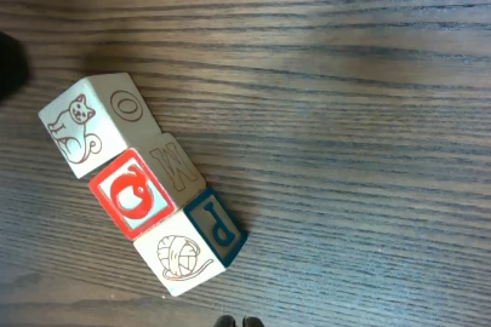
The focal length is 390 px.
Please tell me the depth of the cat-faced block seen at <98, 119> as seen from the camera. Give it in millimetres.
approximately 146 mm

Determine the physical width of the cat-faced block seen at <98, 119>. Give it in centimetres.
approximately 3.9 cm

